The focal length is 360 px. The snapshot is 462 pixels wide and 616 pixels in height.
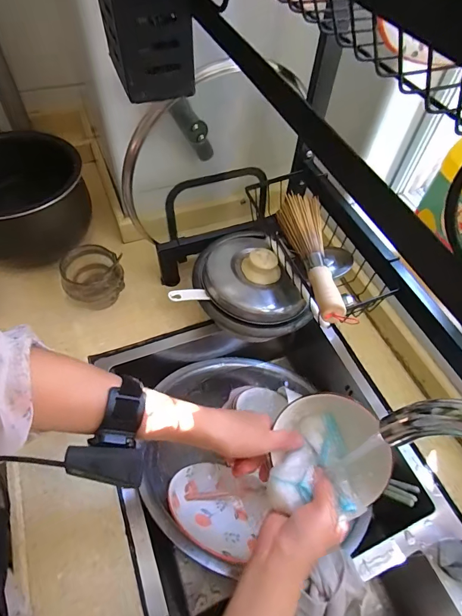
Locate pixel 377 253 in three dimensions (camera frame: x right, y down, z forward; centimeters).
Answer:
(19.2, -7.2, 47.3)

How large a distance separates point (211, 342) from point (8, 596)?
1.475 ft

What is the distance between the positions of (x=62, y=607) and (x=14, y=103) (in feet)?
4.147

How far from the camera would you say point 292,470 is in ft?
1.283

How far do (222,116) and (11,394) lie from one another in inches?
21.54

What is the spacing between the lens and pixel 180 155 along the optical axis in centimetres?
67.2

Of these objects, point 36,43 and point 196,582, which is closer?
point 196,582

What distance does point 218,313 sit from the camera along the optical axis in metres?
0.542

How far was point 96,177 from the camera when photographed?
2.946 ft

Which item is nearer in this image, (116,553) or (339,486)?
(339,486)

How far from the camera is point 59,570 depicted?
1.365ft

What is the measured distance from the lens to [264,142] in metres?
0.671

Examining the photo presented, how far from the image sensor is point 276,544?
0.344 meters

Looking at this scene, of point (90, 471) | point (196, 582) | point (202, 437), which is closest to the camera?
point (90, 471)

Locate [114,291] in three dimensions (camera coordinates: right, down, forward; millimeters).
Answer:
(-188, -27, 586)

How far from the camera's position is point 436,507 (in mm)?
476

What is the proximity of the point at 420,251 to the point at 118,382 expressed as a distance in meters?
0.305

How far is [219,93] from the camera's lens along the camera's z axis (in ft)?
1.947

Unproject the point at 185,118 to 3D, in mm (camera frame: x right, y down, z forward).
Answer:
(-62, -258, 492)

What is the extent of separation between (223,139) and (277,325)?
0.369 m

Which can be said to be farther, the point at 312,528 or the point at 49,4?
the point at 49,4

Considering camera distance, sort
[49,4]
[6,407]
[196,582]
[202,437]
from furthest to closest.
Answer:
1. [49,4]
2. [196,582]
3. [202,437]
4. [6,407]

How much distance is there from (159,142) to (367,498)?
640 millimetres
